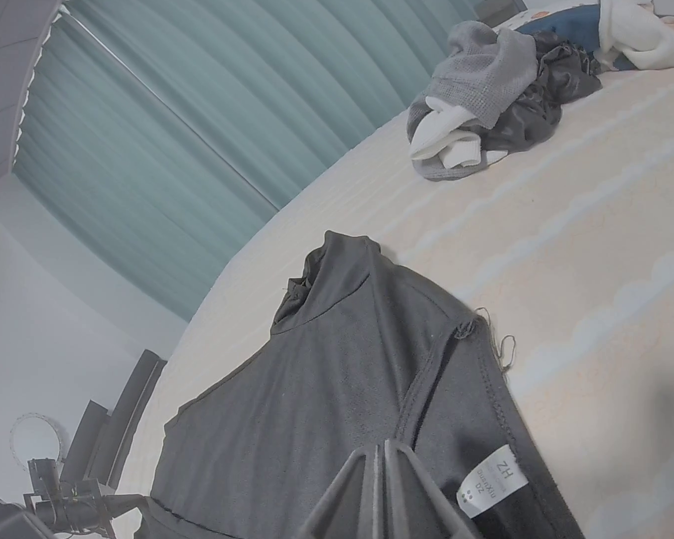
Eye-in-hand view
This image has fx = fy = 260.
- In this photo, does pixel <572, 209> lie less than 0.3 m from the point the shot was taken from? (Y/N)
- Y
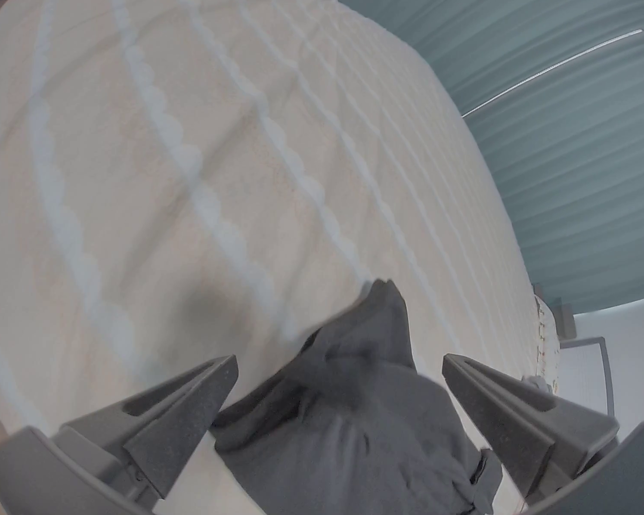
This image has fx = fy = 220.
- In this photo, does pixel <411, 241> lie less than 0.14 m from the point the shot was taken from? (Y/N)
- N
